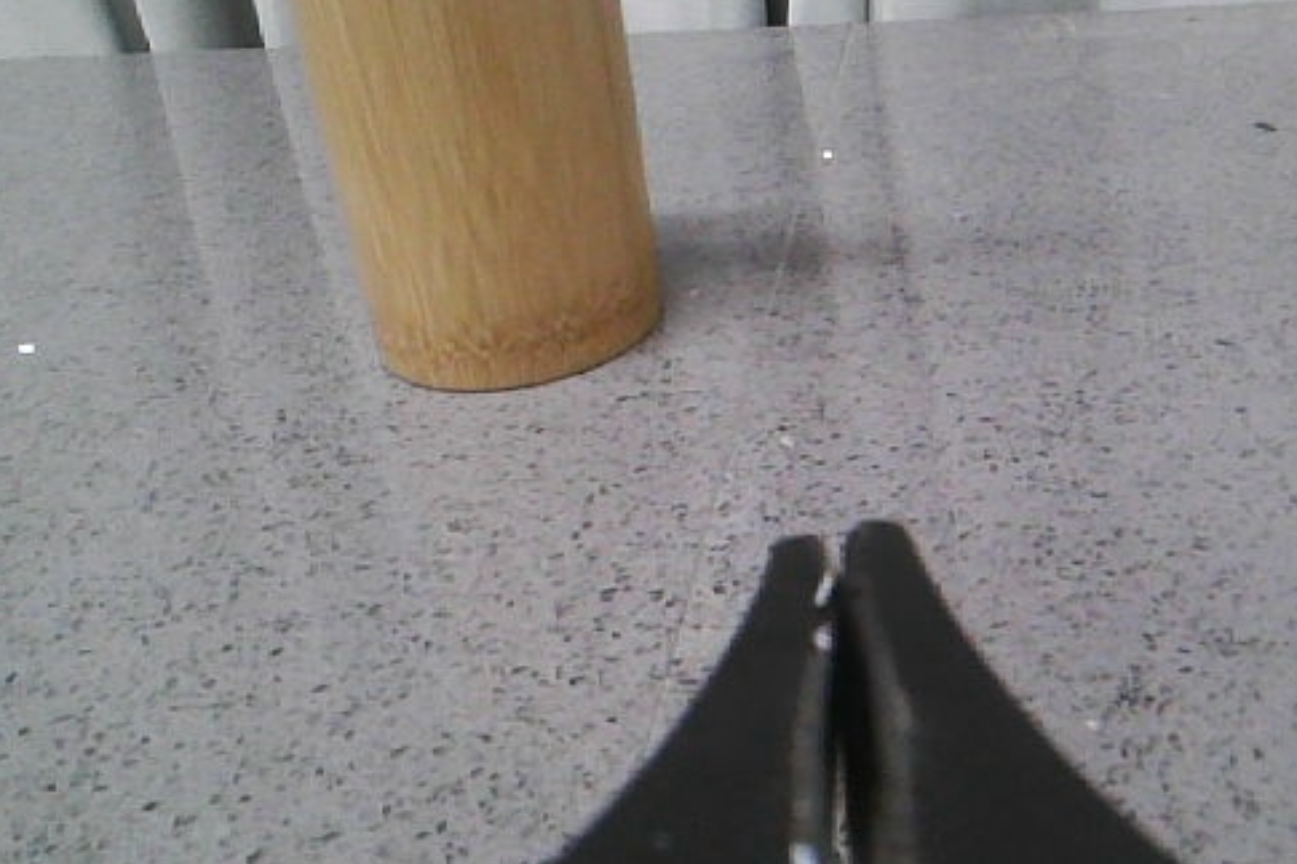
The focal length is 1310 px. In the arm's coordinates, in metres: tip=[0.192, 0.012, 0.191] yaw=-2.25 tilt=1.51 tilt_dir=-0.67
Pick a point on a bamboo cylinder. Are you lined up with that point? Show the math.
Bamboo cylinder: at (469, 105)
Where the gripper would land if lowered vertically: below the picture
Error right in the picture ~ -0.089 m
Error up in the picture ~ 0.199 m
Picture right, in the arm's axes = (cos(yaw), sin(yaw)) = (cos(-2.25), sin(-2.25)) = (-0.628, -0.778)
Picture up, in the arm's axes = (-sin(yaw), cos(yaw)) = (0.778, -0.628)
Move = error right * picture right + error up * picture up = -0.089 * (-0.628, -0.778) + 0.199 * (0.778, -0.628) = (0.211, -0.056) m
Target = tip + move = (0.192, 0.012) + (0.211, -0.056) = (0.403, -0.044) m
Length of the move = sqrt(0.211**2 + (-0.056)**2) = 0.218 m
Lined up (within 0.02 m)? 0.218 >= 0.02, so no
